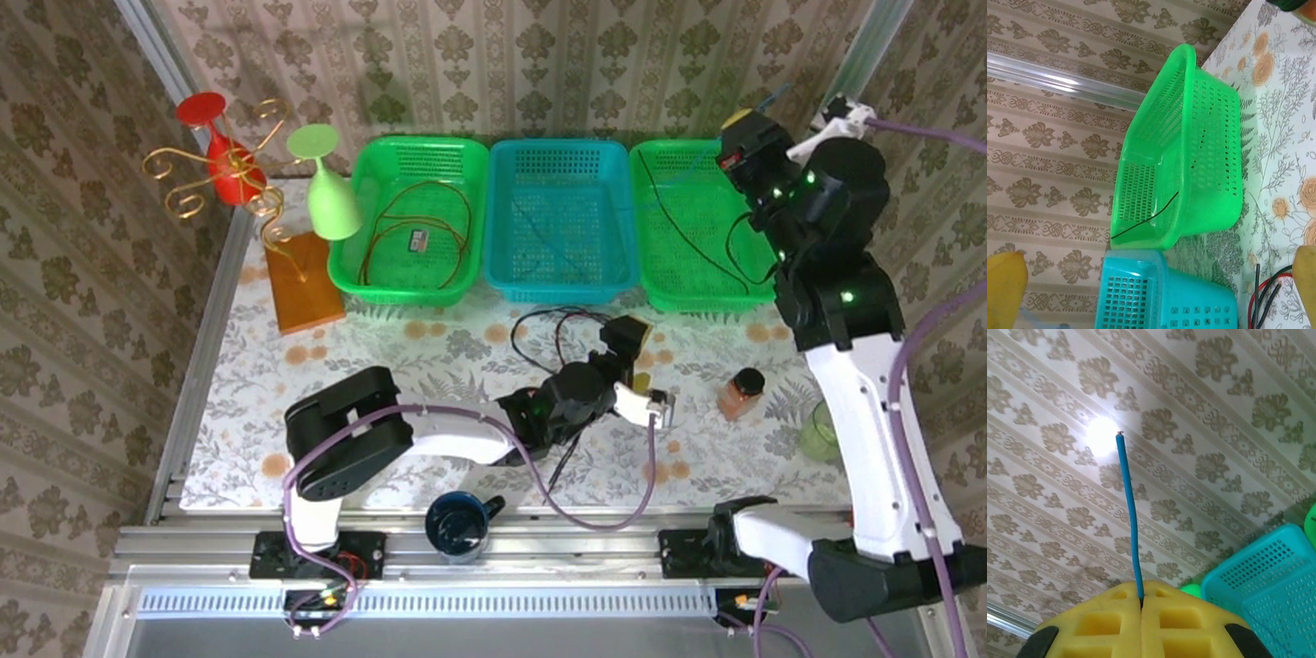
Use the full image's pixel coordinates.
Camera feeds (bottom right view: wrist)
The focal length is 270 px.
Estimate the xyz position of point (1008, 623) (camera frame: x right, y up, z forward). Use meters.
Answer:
(-0.448, -0.407, 0.809)

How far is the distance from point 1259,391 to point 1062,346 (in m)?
0.331

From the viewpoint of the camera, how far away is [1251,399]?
0.461m

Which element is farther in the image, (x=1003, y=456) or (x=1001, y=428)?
(x=1003, y=456)

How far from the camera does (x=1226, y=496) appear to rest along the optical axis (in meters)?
0.572

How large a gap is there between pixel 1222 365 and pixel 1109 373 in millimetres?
185

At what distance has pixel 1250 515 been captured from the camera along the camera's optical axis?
59.7cm

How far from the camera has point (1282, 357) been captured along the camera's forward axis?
1.394 feet

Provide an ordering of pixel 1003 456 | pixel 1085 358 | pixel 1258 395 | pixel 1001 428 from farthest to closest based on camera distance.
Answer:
pixel 1003 456 → pixel 1001 428 → pixel 1258 395 → pixel 1085 358

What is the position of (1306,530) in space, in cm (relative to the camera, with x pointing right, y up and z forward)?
(29.1, -6.9, 51.6)

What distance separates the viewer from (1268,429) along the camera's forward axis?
48.9cm

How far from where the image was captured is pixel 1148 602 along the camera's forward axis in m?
0.076

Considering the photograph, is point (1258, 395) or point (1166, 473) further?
point (1166, 473)

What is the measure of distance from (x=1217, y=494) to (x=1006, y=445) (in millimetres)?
442

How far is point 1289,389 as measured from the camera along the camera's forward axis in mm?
451

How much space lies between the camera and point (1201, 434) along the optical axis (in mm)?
498

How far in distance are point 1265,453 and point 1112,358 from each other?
12.82 inches
